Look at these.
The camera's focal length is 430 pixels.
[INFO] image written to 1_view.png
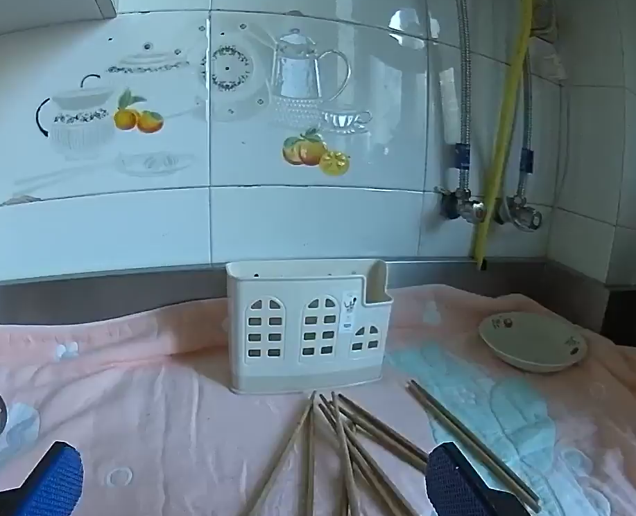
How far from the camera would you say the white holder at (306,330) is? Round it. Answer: about 18 in
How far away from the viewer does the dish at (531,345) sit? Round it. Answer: about 25 in
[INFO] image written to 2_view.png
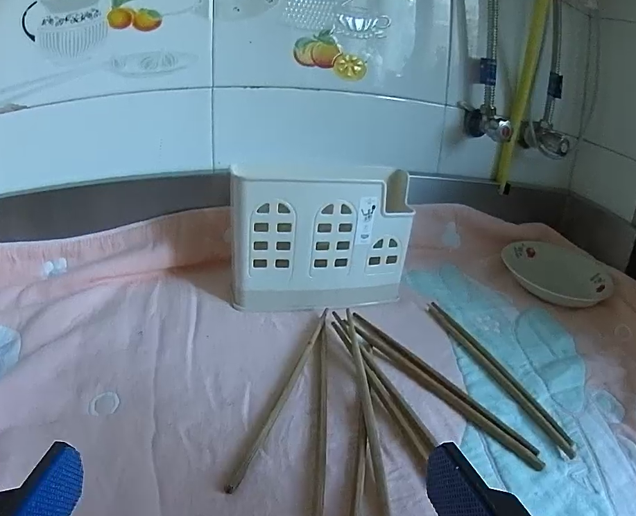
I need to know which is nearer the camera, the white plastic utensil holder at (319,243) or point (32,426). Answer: point (32,426)
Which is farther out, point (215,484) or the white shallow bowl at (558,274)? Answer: the white shallow bowl at (558,274)
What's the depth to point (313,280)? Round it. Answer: about 17 in
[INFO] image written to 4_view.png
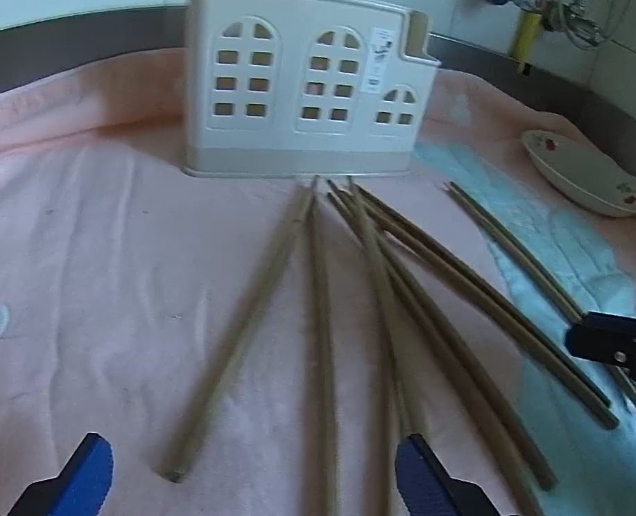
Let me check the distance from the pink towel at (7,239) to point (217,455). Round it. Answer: about 8 in
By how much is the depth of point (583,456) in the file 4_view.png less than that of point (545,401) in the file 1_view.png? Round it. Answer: 12 in
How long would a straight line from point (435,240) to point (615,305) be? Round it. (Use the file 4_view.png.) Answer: about 7 in
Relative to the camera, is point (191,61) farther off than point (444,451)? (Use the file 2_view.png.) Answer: yes
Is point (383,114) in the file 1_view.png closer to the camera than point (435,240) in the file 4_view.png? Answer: no
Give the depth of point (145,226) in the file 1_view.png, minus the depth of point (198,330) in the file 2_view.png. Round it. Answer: 6 in
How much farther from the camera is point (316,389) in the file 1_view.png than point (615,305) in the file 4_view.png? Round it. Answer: 8 in
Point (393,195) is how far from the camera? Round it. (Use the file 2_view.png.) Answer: about 19 in
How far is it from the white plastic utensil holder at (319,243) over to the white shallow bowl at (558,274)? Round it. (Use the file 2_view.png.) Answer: about 16 in
